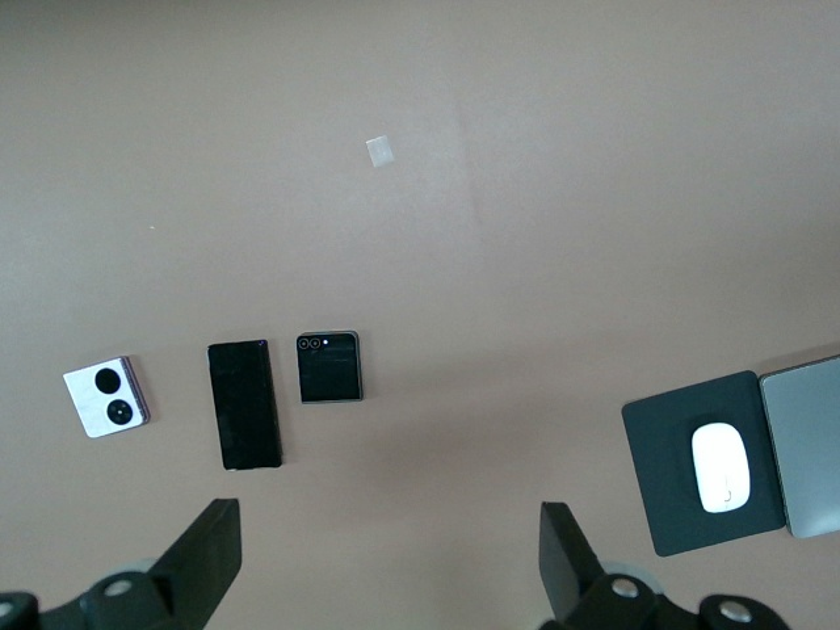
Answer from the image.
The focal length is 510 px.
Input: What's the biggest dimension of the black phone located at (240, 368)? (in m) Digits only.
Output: 0.156
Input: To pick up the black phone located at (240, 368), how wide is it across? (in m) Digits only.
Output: 0.072
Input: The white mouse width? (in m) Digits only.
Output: 0.058
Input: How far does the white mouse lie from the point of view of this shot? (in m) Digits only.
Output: 0.598
